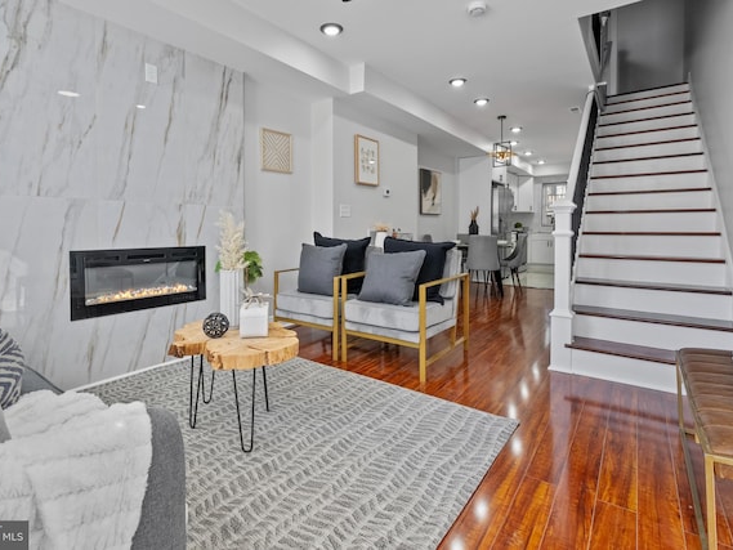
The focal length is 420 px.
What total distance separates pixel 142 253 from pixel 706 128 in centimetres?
531

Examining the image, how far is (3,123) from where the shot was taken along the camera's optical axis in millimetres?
2383

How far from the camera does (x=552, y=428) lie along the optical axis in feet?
7.59

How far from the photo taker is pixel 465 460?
6.43 ft

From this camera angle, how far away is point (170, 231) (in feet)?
10.9

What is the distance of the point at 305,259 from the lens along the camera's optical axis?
3845 millimetres

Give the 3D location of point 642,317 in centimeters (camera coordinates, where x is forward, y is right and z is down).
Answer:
(312, 200, 31)

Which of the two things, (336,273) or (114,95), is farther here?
(336,273)

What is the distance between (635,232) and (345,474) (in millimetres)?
3357

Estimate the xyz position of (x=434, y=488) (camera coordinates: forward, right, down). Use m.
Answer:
(1.74, 0.28, 0.88)

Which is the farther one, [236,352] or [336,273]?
[336,273]

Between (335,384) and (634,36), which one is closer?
(335,384)

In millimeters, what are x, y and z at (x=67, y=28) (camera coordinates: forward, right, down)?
(2645, -1933, -1590)

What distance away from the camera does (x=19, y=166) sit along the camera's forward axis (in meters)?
2.46

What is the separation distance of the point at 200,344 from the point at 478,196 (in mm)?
7010

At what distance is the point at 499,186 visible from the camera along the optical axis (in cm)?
865

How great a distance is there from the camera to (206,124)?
3.53 metres

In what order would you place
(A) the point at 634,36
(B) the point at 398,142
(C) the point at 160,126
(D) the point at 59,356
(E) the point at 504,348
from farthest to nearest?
(A) the point at 634,36 → (B) the point at 398,142 → (E) the point at 504,348 → (C) the point at 160,126 → (D) the point at 59,356

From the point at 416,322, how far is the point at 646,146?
3600 mm

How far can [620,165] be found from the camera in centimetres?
460

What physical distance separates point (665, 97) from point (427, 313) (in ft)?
15.7

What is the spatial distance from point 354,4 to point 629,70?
240 inches

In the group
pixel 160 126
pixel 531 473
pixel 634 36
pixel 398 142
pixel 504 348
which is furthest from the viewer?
pixel 634 36
